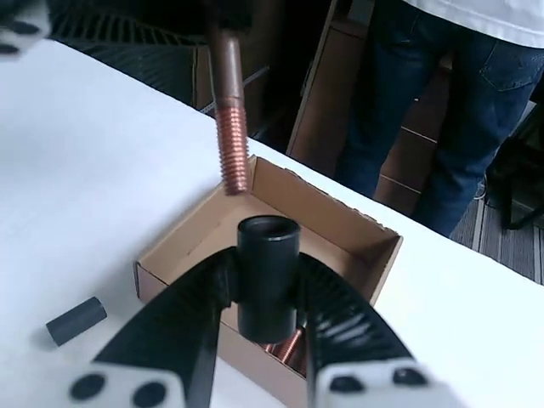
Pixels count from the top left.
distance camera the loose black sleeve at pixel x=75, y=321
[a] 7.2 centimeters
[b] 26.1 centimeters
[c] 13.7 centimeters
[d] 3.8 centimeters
[b] 26.1 centimeters
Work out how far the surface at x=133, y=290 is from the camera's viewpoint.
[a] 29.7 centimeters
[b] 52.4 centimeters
[a] 29.7 centimeters
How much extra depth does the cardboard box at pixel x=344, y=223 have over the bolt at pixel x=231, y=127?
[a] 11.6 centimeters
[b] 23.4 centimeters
[b] 23.4 centimeters
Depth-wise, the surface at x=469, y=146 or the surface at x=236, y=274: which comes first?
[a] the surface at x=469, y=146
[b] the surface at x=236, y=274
[b] the surface at x=236, y=274
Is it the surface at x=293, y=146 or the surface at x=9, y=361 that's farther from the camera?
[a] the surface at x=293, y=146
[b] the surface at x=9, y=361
[a] the surface at x=293, y=146
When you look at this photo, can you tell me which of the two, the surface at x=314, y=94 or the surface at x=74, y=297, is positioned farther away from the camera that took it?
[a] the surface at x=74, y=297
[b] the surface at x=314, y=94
[b] the surface at x=314, y=94
